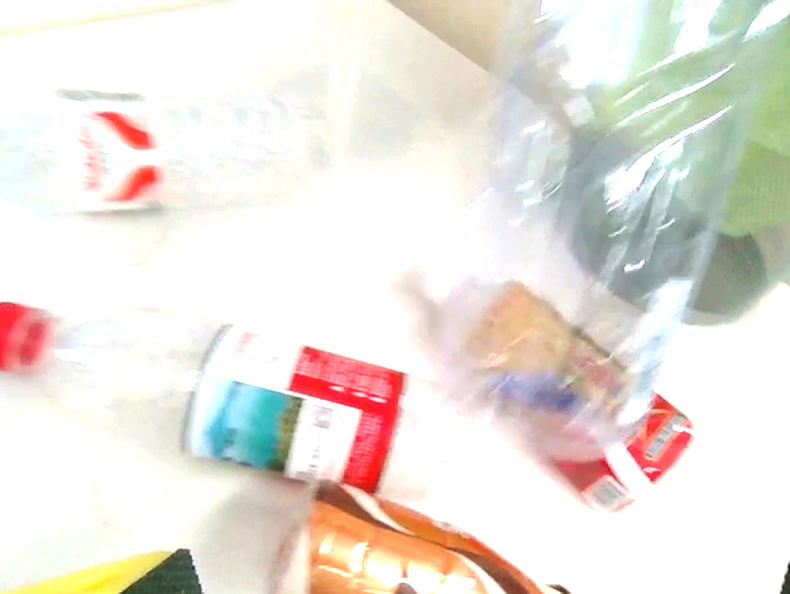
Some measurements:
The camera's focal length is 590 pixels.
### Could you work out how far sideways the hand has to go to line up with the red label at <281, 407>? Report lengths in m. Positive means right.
-0.091

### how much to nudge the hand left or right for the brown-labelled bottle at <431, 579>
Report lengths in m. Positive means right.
-0.021

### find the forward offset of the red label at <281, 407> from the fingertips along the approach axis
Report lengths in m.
0.162

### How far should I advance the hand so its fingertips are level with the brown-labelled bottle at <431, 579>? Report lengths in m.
0.108

